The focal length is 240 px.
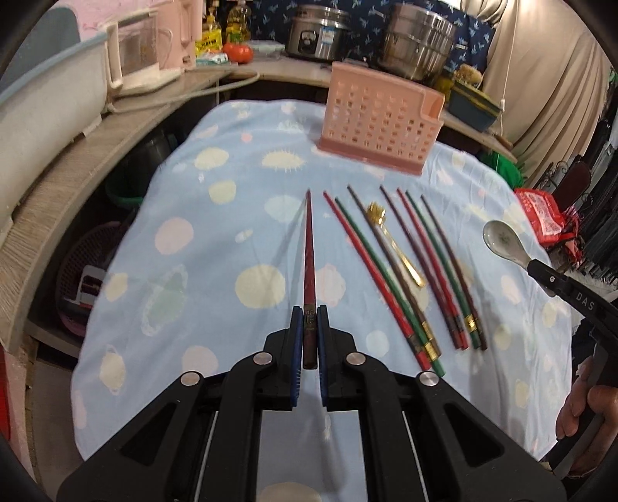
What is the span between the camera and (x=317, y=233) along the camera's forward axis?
0.859 ft

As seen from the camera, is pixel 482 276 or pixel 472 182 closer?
pixel 482 276

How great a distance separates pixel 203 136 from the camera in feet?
1.118

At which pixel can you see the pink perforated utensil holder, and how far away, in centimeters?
[378,119], 30.5 centimeters

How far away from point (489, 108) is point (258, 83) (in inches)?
31.63

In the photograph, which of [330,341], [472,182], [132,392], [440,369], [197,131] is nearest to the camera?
[330,341]

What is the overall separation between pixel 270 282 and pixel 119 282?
161 millimetres

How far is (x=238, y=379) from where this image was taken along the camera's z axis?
0.062 m

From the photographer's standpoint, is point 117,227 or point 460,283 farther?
point 117,227

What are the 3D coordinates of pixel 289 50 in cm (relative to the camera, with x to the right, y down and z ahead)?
(-8.3, -81.6, 70.9)

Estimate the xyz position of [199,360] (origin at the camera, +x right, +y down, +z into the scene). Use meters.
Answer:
(-0.089, 0.089, 0.163)

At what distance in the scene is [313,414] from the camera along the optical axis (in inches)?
6.04

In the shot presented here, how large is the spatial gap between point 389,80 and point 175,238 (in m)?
0.338

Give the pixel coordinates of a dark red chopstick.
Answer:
(309, 251)

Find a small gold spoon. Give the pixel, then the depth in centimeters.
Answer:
(394,243), 27.1 centimeters

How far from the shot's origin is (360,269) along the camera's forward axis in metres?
0.244

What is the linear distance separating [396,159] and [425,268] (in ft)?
0.648

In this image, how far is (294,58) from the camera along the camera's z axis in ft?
2.422

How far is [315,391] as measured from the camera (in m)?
0.165

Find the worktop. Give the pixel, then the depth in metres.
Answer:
(216,216), 0.252 metres

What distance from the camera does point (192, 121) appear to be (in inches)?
22.45
